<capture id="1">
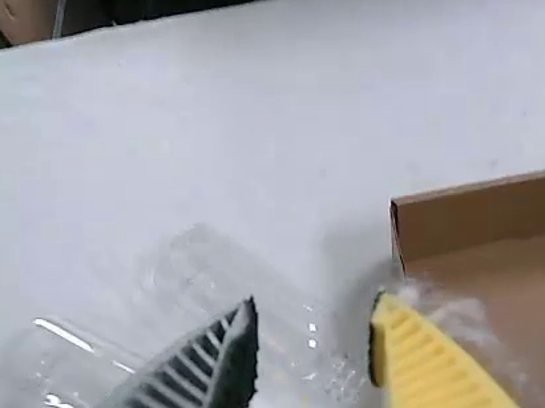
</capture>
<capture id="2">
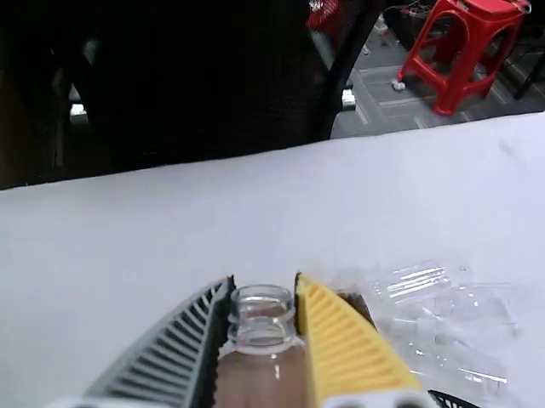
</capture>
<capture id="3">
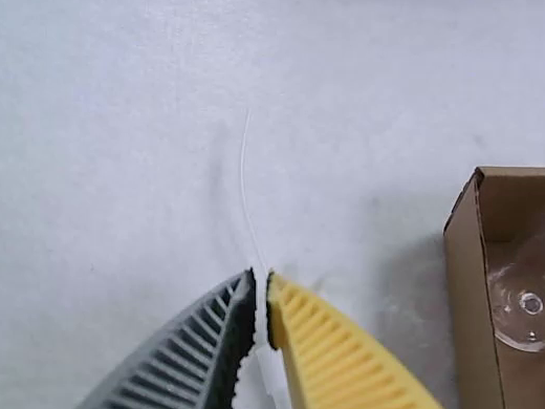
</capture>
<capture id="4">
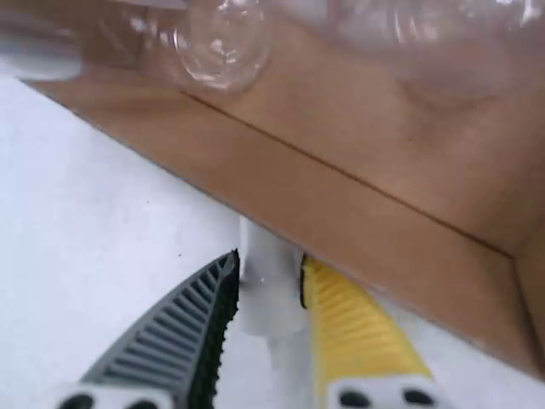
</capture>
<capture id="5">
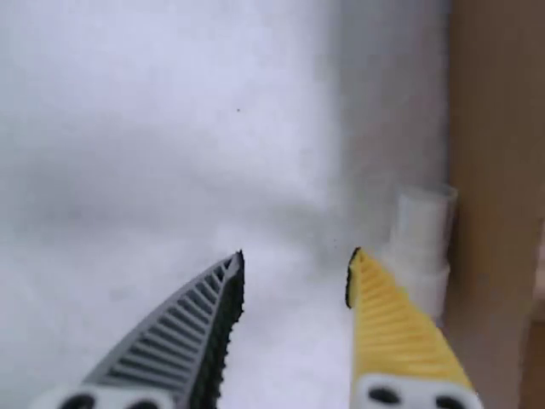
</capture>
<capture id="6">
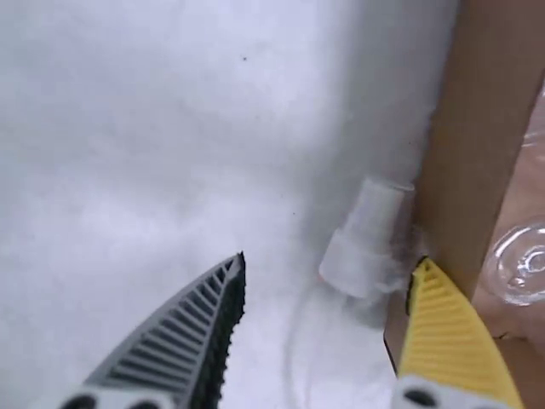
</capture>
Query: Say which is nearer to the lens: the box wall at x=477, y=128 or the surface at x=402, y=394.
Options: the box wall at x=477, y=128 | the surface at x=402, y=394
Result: the surface at x=402, y=394
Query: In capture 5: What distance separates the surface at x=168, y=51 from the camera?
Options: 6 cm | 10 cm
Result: 10 cm
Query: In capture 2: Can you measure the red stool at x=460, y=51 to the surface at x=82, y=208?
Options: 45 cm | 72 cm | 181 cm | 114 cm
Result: 181 cm
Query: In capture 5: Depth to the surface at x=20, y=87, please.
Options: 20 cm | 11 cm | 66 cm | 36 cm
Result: 11 cm
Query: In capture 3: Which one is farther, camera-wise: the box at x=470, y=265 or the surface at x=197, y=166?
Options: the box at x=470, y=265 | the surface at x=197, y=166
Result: the surface at x=197, y=166
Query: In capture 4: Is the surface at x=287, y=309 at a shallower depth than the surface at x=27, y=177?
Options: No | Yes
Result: Yes
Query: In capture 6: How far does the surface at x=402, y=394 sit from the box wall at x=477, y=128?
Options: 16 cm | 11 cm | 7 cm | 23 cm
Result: 7 cm
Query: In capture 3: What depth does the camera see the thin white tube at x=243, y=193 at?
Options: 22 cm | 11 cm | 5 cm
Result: 22 cm
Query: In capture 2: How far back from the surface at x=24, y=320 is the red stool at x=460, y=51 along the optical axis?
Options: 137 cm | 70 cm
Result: 137 cm
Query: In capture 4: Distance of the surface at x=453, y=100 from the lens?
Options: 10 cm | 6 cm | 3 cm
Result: 10 cm
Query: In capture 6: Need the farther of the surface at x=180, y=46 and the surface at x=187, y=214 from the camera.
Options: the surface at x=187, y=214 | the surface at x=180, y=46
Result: the surface at x=187, y=214
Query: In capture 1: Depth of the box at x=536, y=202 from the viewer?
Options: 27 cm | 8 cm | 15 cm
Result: 27 cm
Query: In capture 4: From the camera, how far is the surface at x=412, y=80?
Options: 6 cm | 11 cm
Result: 11 cm
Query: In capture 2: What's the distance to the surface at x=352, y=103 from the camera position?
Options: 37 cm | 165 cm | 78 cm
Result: 78 cm
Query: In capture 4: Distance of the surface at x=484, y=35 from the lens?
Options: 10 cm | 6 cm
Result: 10 cm
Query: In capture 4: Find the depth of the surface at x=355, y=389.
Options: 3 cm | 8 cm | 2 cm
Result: 8 cm
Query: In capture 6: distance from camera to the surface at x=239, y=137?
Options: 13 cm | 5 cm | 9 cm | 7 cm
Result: 13 cm
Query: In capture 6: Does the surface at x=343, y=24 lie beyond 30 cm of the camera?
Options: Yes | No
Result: No
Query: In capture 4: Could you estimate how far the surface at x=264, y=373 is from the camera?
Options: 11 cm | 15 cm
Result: 15 cm
